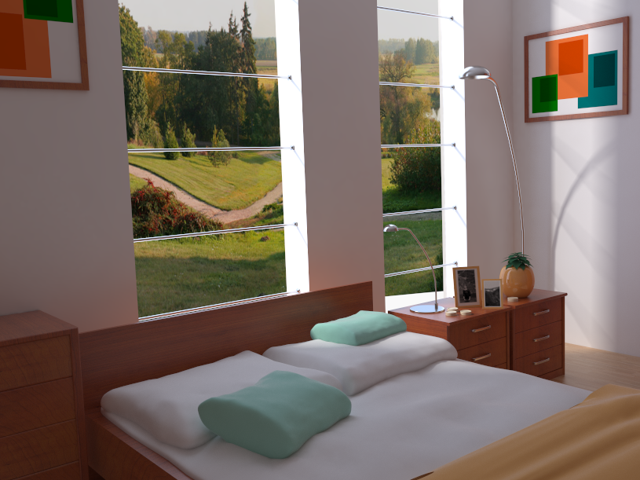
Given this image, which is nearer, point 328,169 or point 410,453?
point 410,453

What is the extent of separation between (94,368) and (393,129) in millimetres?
3975

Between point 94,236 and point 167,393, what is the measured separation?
0.78m

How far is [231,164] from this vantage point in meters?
5.40

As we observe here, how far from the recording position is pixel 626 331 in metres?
3.92

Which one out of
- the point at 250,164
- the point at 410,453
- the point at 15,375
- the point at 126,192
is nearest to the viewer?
the point at 410,453

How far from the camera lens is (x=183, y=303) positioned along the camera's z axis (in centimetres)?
529

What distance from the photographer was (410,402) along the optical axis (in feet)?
7.80

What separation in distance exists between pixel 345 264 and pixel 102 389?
1.45m

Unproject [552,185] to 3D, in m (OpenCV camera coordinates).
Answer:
(1.39, -0.33, 4.18)

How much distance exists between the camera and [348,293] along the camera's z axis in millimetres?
3236

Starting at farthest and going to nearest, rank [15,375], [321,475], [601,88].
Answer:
[601,88] > [15,375] > [321,475]

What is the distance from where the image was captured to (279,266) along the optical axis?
566 centimetres

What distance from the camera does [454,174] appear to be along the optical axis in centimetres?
417

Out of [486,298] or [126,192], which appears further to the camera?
[486,298]

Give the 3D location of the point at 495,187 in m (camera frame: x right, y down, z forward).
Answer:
(1.08, -0.32, 4.28)

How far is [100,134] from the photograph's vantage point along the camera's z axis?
2.71 meters

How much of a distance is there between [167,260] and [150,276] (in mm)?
174

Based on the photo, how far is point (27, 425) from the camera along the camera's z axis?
86.9 inches

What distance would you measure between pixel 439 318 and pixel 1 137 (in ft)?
6.28

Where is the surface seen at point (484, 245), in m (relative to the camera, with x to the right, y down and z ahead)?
(1.00, 0.03, 4.25)

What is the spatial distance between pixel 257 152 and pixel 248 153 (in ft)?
0.24
